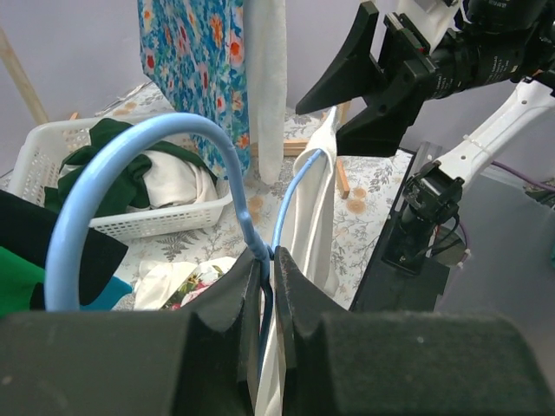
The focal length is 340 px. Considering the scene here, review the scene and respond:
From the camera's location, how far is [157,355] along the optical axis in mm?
33

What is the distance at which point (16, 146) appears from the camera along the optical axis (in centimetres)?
68.0

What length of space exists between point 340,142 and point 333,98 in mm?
66

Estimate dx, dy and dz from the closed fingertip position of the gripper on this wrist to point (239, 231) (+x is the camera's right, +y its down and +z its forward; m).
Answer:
(-0.055, 0.020, 0.481)

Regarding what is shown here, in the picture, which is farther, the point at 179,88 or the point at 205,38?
the point at 179,88

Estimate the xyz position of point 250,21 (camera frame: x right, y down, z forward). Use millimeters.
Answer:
(-26, -241, 428)

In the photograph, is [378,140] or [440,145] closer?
[378,140]

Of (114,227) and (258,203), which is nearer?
(114,227)

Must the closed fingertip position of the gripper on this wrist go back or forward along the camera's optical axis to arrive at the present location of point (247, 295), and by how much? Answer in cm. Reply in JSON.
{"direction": "back", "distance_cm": 5.6}

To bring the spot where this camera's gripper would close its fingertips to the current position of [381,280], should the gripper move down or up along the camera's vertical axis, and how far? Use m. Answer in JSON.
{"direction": "down", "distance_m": 0.101}

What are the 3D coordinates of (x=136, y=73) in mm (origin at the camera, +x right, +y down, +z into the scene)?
(-363, -374, 915)

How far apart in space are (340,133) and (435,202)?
29.9cm

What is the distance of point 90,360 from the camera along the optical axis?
3.1 centimetres

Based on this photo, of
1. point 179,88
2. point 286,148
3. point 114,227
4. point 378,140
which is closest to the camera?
point 378,140

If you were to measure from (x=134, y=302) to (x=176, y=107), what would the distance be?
37.1 centimetres

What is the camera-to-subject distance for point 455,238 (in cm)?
64.8

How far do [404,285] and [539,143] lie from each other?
0.456 metres

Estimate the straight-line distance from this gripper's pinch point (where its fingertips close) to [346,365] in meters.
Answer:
0.116

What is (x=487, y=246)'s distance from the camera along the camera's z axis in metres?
0.650

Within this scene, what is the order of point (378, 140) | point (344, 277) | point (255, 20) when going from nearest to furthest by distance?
1. point (378, 140)
2. point (255, 20)
3. point (344, 277)

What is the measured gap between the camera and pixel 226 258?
56.9cm

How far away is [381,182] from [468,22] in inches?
18.31

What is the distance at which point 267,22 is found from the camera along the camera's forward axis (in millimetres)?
442

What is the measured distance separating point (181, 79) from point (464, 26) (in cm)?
46.1

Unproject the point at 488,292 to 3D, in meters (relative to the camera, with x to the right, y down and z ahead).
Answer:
(0.379, 0.141, 0.584)

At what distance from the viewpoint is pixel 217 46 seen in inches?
17.27

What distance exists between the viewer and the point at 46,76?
2.295ft
